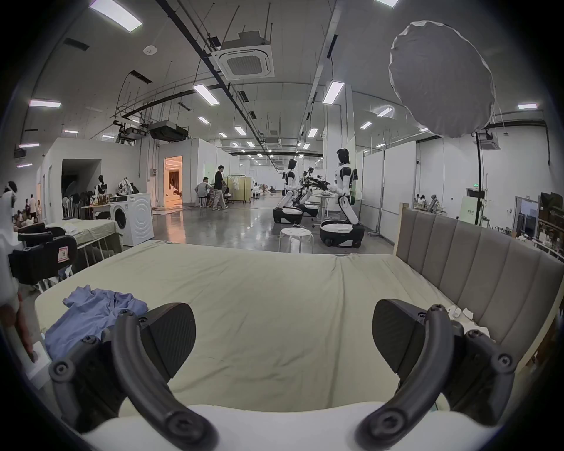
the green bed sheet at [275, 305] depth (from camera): 0.57 m
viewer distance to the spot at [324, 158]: 5.87 m
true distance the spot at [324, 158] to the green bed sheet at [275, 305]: 6.23 m
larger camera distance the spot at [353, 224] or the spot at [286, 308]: the spot at [353, 224]
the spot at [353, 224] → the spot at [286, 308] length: 2.31 m
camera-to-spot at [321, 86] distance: 5.09 m
